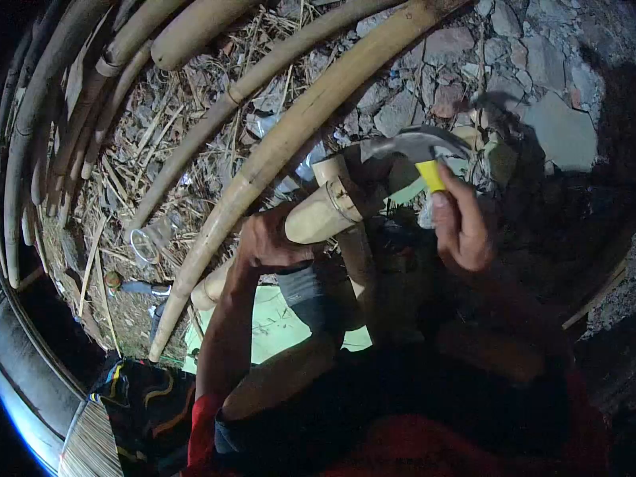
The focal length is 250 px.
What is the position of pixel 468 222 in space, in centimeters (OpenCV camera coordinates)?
(15.0, -1.6, 21.2)

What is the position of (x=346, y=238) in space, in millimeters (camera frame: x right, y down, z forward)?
(52, 0, 445)

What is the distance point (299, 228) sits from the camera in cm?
35.7

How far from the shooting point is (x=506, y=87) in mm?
259

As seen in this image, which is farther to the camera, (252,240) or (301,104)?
(252,240)

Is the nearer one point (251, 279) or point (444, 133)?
point (444, 133)

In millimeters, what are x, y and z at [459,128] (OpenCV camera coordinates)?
(234, -186, 329)

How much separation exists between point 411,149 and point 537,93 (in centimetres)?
36.7

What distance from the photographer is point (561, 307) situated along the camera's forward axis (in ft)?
1.425

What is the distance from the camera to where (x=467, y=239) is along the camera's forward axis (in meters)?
0.220

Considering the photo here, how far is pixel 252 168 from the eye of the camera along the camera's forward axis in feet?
1.234

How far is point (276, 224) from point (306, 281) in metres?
0.153

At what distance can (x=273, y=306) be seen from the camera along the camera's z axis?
60.9cm

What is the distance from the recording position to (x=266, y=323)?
0.644 meters

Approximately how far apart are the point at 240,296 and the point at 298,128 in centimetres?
26.2

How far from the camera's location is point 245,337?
34.8 cm

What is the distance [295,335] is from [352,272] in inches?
12.51

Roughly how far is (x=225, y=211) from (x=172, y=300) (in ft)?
1.295

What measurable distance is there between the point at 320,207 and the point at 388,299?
290 mm

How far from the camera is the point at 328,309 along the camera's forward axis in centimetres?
52.3
